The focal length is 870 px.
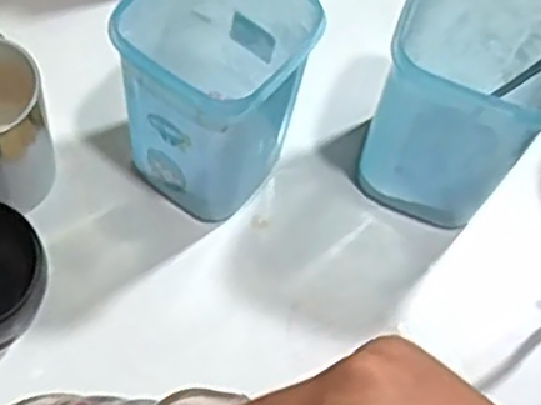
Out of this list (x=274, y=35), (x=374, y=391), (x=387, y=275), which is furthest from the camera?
(x=387, y=275)

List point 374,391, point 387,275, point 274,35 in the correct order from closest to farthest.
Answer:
point 374,391 < point 274,35 < point 387,275

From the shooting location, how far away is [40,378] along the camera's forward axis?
507mm

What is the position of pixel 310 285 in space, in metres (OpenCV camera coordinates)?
(0.025, 0.052, 0.557)

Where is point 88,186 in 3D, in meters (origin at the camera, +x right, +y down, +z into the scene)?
(-0.123, -0.010, 0.578)

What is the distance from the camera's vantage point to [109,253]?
546 millimetres

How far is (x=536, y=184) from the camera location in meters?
0.611

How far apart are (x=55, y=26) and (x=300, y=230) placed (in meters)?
0.236

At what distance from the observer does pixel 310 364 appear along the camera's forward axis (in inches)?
21.04

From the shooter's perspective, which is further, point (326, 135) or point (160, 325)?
point (326, 135)

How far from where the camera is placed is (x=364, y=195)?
1.923 ft

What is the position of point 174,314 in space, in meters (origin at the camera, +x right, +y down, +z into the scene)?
(-0.059, 0.069, 0.534)

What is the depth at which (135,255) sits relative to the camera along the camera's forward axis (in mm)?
548

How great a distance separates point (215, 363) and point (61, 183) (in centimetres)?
16.1

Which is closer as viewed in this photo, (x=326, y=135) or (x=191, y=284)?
(x=191, y=284)

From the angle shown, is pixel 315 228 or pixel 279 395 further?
pixel 315 228

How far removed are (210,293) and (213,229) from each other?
44 millimetres

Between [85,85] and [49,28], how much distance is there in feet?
0.194

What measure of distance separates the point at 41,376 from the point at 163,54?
21.2cm

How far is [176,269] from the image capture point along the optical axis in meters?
0.546

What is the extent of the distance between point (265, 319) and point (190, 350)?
0.166 ft

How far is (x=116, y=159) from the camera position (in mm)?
579

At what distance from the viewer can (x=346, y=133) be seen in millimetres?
590
